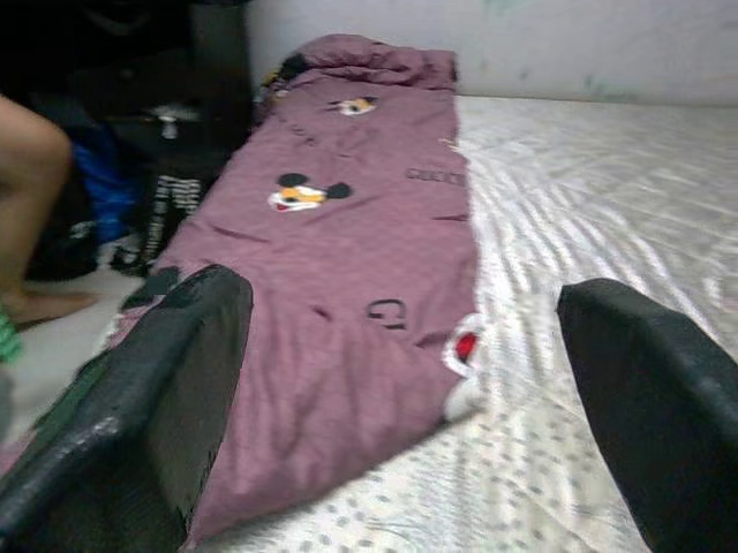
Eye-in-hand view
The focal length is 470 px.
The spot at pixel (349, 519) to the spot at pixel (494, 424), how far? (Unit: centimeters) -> That's roughly 15.4 centimeters.
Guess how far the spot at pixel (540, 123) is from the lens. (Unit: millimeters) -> That's 1168 millimeters.
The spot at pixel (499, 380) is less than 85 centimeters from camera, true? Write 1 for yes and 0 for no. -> 1
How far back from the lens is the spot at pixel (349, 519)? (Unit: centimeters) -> I'd say 35.0 centimeters.
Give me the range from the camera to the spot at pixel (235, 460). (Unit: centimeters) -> Its depth is about 32.1 centimeters.
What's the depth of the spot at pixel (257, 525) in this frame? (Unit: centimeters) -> It's about 34.2 centimeters away.
